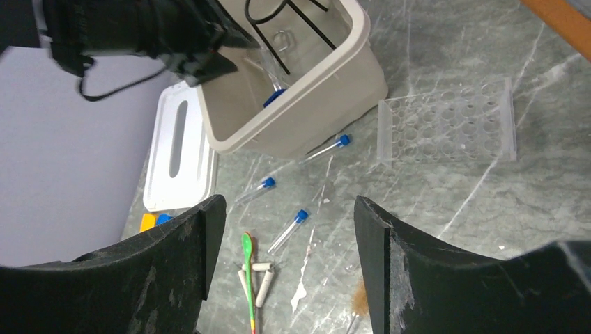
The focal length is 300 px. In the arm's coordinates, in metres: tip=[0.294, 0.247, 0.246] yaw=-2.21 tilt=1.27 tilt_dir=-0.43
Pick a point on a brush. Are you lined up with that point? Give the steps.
Brush: at (359, 306)
Spot straight below the gripper: (416, 240)
Gap right in the image ~ -0.073 m
Gap up in the image ~ -0.071 m
Image right, in the arm's axes = (cos(yaw), sin(yaw)) = (cos(-2.21), sin(-2.21)) = (-0.597, -0.803)
Image up, in the arm's axes = (-sin(yaw), cos(yaw)) = (0.803, -0.597)
Move = gap right * image right + gap up * image up = -0.073 * (-0.597, -0.803) + (-0.071) * (0.803, -0.597) = (-0.013, 0.101) m
Target = tip + move = (0.294, 0.247) + (-0.013, 0.101) = (0.281, 0.348) m
Length of the move = sqrt((-0.013)**2 + 0.101**2) = 0.102 m
Lined up (within 0.02 m)? 0.102 >= 0.02, so no
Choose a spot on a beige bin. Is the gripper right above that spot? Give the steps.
Beige bin: at (337, 87)
Spot straight below the gripper: (416, 240)
Gap right in the image ~ -0.033 m
Gap up in the image ~ 0.150 m
Image right, in the arm's axes = (cos(yaw), sin(yaw)) = (cos(-2.21), sin(-2.21)) = (-0.597, -0.803)
Image up, in the arm's axes = (-sin(yaw), cos(yaw)) = (0.803, -0.597)
Move = gap right * image right + gap up * image up = -0.033 * (-0.597, -0.803) + 0.150 * (0.803, -0.597) = (0.140, -0.063) m
Target = tip + move = (0.294, 0.247) + (0.140, -0.063) = (0.434, 0.184) m
Length of the move = sqrt(0.140**2 + (-0.063)**2) = 0.154 m
Lined up (within 0.02 m)? 0.154 >= 0.02, so no
